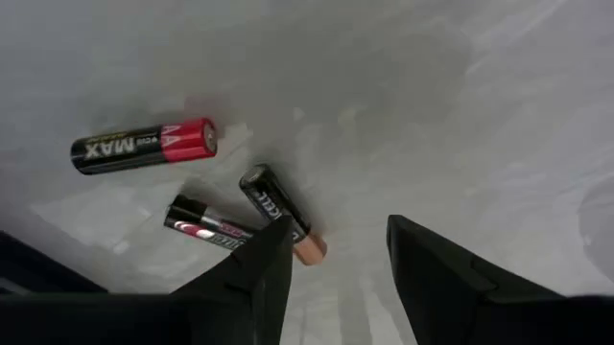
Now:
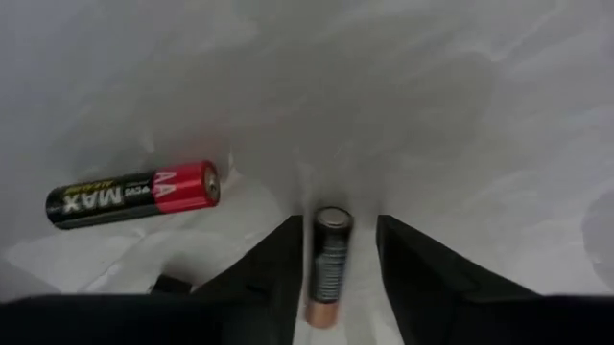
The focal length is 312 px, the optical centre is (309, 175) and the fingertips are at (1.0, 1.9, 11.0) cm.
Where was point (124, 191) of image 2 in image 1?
[136, 141]
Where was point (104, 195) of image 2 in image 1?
[119, 144]
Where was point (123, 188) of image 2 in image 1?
[135, 138]
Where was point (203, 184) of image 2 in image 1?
[203, 137]
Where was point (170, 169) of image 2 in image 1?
[175, 123]
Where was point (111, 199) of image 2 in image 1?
[125, 148]
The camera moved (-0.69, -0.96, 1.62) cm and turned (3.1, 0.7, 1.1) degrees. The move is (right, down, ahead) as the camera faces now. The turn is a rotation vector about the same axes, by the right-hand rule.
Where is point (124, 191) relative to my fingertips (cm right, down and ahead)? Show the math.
Same point in image 1: (136, 141)
Lens distortion: small
Corrected for the turn = (136, 141) rotated by (-3.1, -0.7, -1.1) degrees = (131, 161)
Disparity in y = 161 − 191 = -30 px
Pixels from centre = 161 − 175 = -14 px
Depth = (focal length × move down − pixels from centre × move ahead) ÷ disparity = (312 × (-0.96) − (-14) × 1.62) ÷ (-30) = (-299.52 − (-22.68)) ÷ (-30) = -276.84 ÷ (-30) = 9.2 cm
Right of the camera = (x − centre x) × depth ÷ focal length = (124 − 309) × 9.2 ÷ 312 = -5.5 cm
Down from the camera = (y − centre y) × depth ÷ focal length = (191 − 175) × 9.2 ÷ 312 = 0.5 cm
Offset = (right, down, depth) − fingertips = (-5.5, 0.5, 9.2) − (1.0, 1.9, 11.0) = (-6.5, -1.4, -1.8) cm
Between the fingers? no
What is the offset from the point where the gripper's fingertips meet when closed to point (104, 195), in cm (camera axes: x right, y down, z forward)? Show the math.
Same point in image 1: (119, 144)
Lens distortion: small
Corrected for the turn = (119, 144) rotated by (-3.1, -0.7, -1.1) degrees = (114, 165)
Disparity in y = 165 − 195 = -30 px
Pixels from centre = 165 − 175 = -10 px
Depth = (focal length × move down − pixels from centre × move ahead) ÷ disparity = (312 × (-0.96) − (-10) × 1.62) ÷ (-30) = (-299.52 − (-16.2)) ÷ (-30) = -283.32 ÷ (-30) = 9.4 cm
Right of the camera = (x − centre x) × depth ÷ focal length = (104 − 309) × 9.4 ÷ 312 = -6.2 cm
Down from the camera = (y − centre y) × depth ÷ focal length = (195 − 175) × 9.4 ÷ 312 = 0.6 cm
Offset = (right, down, depth) − fingertips = (-6.2, 0.6, 9.4) − (1.0, 1.9, 11.0) = (-7.2, -1.3, -1.6) cm
Between the fingers? no
